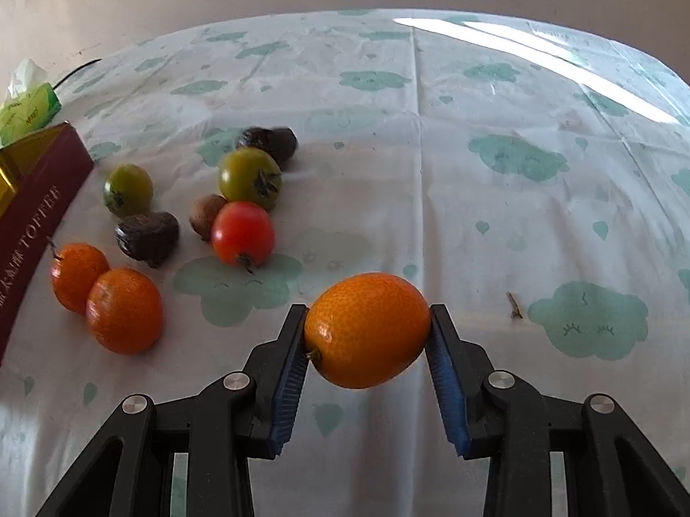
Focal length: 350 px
the orange at (368,327) distance from lens: 4 in.
Distance (the dark brown fruit at (149,237), the orange at (368,327)): 5 in.
